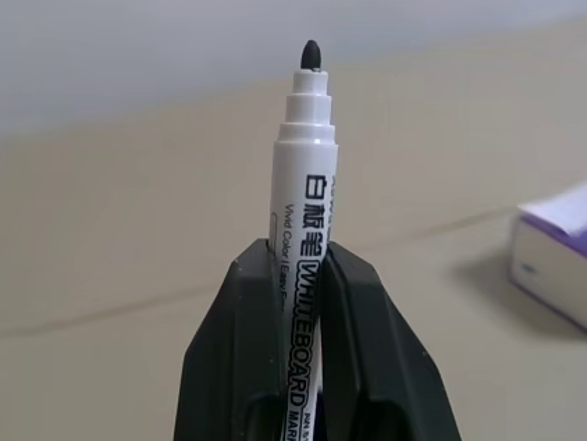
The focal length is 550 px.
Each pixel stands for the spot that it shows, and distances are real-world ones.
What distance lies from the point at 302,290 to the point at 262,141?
665 mm

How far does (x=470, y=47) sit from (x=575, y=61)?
0.625ft

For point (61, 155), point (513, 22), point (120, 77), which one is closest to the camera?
point (61, 155)

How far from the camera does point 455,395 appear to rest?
36.8 cm

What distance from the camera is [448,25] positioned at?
1070 mm

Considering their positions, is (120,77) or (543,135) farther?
(120,77)

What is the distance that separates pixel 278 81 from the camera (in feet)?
3.318

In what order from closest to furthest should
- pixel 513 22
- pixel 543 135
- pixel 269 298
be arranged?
pixel 269 298, pixel 543 135, pixel 513 22

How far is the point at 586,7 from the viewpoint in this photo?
1131 mm

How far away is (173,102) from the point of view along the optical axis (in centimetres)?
97.0

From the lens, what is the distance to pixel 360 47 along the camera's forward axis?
3.415 ft

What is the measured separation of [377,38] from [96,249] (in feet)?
2.301

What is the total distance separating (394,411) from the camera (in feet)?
0.264

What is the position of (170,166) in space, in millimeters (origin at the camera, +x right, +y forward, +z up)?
(-167, 733, 73)

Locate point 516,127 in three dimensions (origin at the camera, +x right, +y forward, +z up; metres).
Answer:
(0.280, 0.719, 0.117)

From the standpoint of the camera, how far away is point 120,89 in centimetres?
95.3

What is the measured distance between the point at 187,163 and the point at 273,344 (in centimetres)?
66.8

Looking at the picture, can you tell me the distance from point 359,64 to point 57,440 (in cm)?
85.1

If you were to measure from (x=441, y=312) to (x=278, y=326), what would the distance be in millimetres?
368

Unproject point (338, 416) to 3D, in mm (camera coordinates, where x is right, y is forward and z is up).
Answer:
(7, 92, -33)

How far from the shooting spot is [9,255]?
579 mm

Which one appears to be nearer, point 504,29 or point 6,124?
point 6,124

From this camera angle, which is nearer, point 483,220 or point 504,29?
point 483,220
